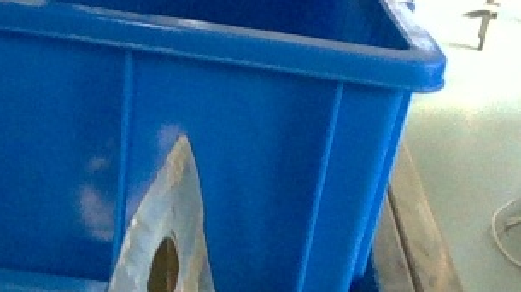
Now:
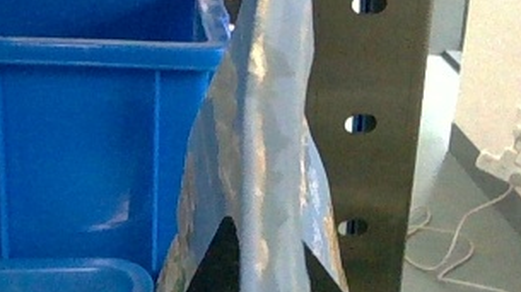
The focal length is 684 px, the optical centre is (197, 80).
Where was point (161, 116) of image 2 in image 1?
[332, 135]
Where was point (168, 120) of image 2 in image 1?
[341, 141]
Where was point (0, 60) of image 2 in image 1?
[138, 45]
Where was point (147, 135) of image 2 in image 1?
[310, 156]
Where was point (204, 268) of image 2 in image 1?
on the gripper
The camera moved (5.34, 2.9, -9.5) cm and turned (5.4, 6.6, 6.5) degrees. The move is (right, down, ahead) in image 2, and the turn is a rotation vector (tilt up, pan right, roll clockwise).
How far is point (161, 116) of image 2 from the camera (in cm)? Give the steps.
Match in image 1: (332, 135)
Lens distortion: small
Without the rotation = (332, 135) rotated by (-5.4, -6.6, -6.5) degrees = (262, 188)
Disparity in x = 262 - 161 = 101 px
Pixels from centre = 262 - 197 = 65 px
Depth = (focal length · move right - pixels from centre · move ahead) / disparity = (684 · 5.34 - 65 · (-9.5)) / 101 = (3652.56 - (-617.5)) / 101 = 4270.06 / 101 = 42.3 cm
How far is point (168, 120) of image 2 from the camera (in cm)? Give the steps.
Match in image 1: (341, 141)
Lens distortion: small
Without the rotation = (341, 141) rotated by (-5.4, -6.6, -6.5) degrees = (271, 193)
Disparity in x = 271 - 168 = 103 px
Pixels from centre = 271 - 197 = 74 px
Depth = (focal length · move right - pixels from centre · move ahead) / disparity = (684 · 5.34 - 74 · (-9.5)) / 103 = (3652.56 - (-703)) / 103 = 4355.56 / 103 = 42.3 cm
